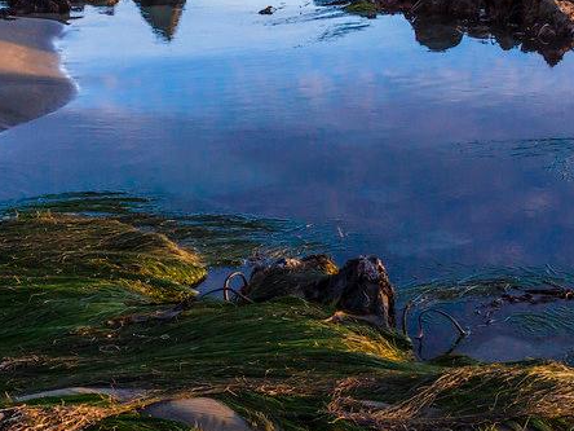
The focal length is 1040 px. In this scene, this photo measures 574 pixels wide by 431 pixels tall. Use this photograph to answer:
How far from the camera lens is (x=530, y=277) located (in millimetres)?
4806

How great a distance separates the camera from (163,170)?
6.02 m

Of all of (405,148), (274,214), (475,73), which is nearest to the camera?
(274,214)

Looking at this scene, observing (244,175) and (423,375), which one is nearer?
(423,375)

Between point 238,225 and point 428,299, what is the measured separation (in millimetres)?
1132

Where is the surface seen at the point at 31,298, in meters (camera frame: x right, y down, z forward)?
(-1.01, 0.33, 4.06)

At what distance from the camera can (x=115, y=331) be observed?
3.80m

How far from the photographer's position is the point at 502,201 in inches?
225

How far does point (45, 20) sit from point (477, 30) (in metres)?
4.34

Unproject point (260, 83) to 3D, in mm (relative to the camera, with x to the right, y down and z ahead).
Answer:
(-208, -1026, 8098)

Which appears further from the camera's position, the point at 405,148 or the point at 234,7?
the point at 234,7

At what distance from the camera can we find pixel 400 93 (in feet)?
26.0

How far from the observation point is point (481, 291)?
184 inches

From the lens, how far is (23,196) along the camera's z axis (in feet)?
18.3

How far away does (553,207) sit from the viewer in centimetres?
565

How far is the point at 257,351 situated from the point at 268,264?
1.18m

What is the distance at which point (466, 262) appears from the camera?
4.94 m

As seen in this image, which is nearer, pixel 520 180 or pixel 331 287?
pixel 331 287

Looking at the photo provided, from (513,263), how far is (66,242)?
2.06 metres

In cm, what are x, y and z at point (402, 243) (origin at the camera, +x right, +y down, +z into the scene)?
(55, 14, 513)

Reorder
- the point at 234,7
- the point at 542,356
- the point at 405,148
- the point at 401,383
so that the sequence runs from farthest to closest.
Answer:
the point at 234,7 > the point at 405,148 > the point at 542,356 > the point at 401,383

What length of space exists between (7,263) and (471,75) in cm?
514

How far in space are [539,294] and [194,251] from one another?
155 centimetres
